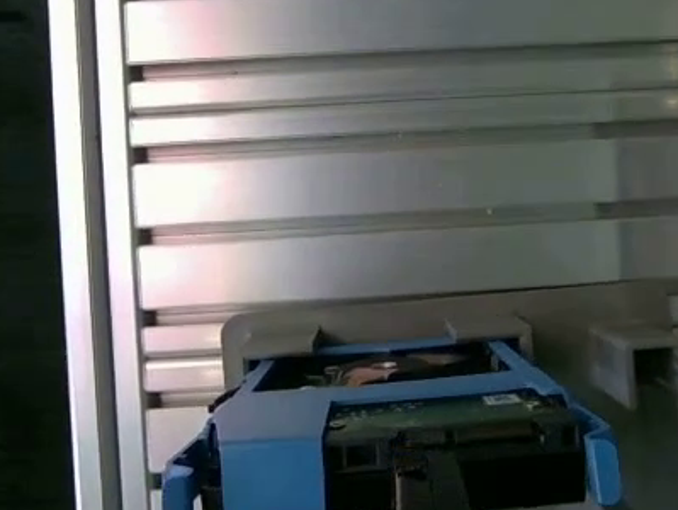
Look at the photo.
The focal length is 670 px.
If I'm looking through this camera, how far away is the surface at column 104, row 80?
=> 330 millimeters
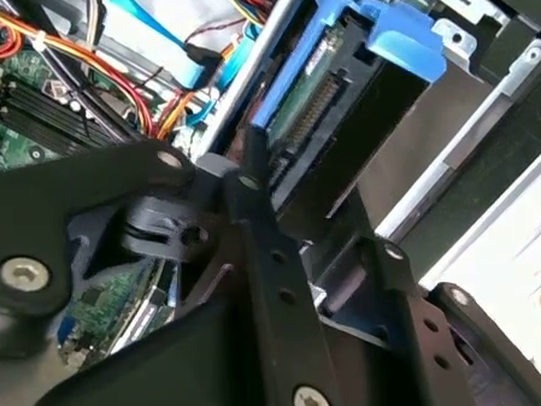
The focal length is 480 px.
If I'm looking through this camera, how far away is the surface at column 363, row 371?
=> 84 millimeters
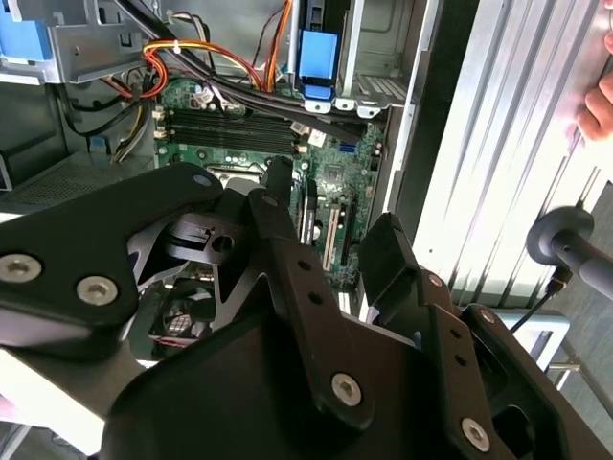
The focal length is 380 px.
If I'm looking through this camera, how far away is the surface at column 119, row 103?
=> 404 millimeters
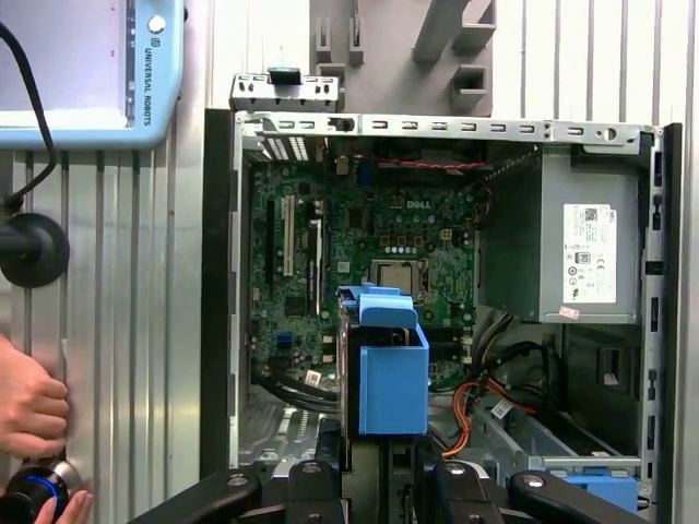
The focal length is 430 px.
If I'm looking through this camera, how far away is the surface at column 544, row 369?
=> 488 millimeters
